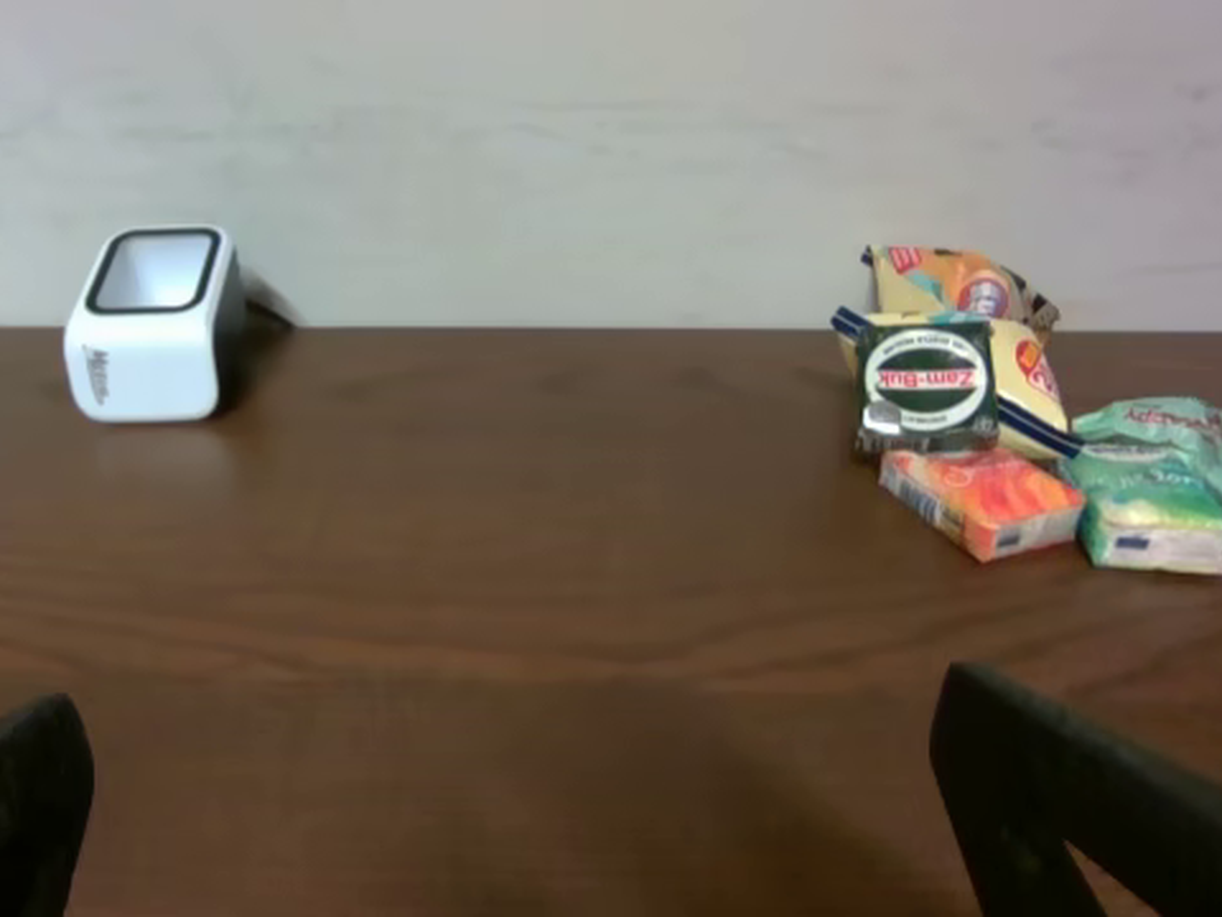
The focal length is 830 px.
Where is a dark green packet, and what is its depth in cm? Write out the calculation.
Position in the image: (927, 406)
Edges: (926, 327), (926, 452)
Apparent span = 452 - 327 = 125 px
True span ≈ 6.6 cm
Distance = focal length * true span / apparent span = 830 * 6.6 / 125 = 43.8 cm
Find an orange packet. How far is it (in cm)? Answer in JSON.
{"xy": [991, 500], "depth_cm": 37.5}
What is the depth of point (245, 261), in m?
0.60
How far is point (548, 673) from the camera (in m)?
0.33
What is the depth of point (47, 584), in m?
0.38
